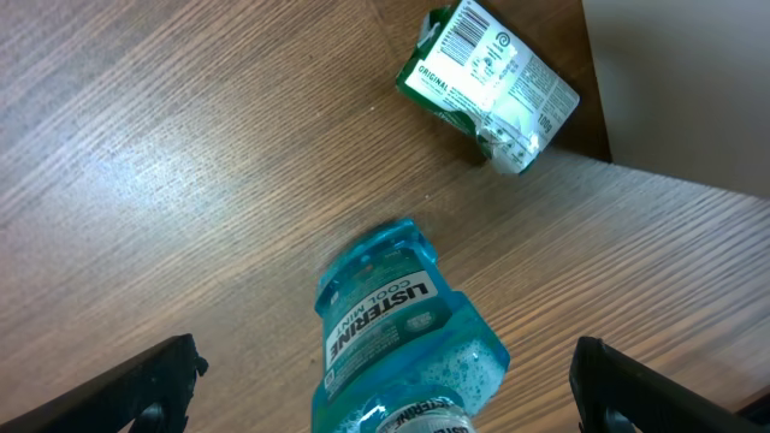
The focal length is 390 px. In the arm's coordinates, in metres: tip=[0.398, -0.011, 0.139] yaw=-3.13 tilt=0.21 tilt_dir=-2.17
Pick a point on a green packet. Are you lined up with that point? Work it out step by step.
Green packet: at (492, 84)
Going straight down, the gripper lands at: (355, 201)
Gap right in the image ≈ 0.070 m
Gap up in the image ≈ 0.068 m
Image right, in the arm's axes = (cos(yaw), sin(yaw)) = (cos(-3.13), sin(-3.13)) = (-1.000, -0.012)
Image up, in the arm's axes = (-sin(yaw), cos(yaw)) = (0.012, -1.000)
Move = gap right × image right + gap up × image up = 0.070 × (-1.000, -0.012) + 0.068 × (0.012, -1.000) = (-0.069, -0.069) m
Goal = tip + move = (0.398, -0.011) + (-0.069, -0.069) = (0.329, -0.080) m
Distance to move = √((-0.069)² + (-0.069)²) = 0.098 m
Lined up (within 0.02 m)? 0.098 ≥ 0.02, so no
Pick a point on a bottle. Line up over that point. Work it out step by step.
Bottle: at (391, 337)
Going straight down, the gripper lands at: (355, 201)
Gap right in the image ≈ 0.008 m
Gap up in the image ≈ -0.021 m
Image right, in the arm's axes = (cos(yaw), sin(yaw)) = (cos(-3.13), sin(-3.13)) = (-1.000, -0.012)
Image up, in the arm's axes = (-sin(yaw), cos(yaw)) = (0.012, -1.000)
Move = gap right × image right + gap up × image up = 0.008 × (-1.000, -0.012) + (-0.021) × (0.012, -1.000) = (-0.008, 0.021) m
Goal = tip + move = (0.398, -0.011) + (-0.008, 0.021) = (0.390, 0.010) m
Distance to move = √((-0.008)² + 0.021²) = 0.022 m
Lined up before the move (within 0.02 m)? 0.022 ≥ 0.02, so no
